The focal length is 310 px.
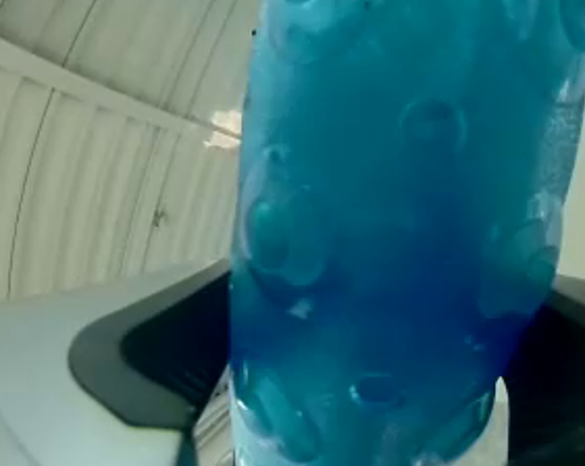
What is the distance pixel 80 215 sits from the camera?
1.94 meters

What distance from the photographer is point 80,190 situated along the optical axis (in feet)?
6.13

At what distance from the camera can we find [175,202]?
2.64m

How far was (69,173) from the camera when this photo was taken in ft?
5.77

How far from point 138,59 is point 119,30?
0.22 m

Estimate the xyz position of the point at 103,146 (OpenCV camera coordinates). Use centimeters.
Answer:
(-119.1, -45.8, 186.6)

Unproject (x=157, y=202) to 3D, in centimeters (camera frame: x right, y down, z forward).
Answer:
(-103.2, -19.0, 245.5)

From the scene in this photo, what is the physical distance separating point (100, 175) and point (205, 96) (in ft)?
3.19

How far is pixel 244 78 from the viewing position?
2620mm

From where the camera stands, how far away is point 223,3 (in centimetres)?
203.6

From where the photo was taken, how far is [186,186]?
265.4 centimetres

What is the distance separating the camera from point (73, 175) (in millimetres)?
1784

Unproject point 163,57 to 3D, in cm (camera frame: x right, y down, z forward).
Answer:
(-91.2, -109.6, 188.5)

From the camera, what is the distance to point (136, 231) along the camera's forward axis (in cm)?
240.1

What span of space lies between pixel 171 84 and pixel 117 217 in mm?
989
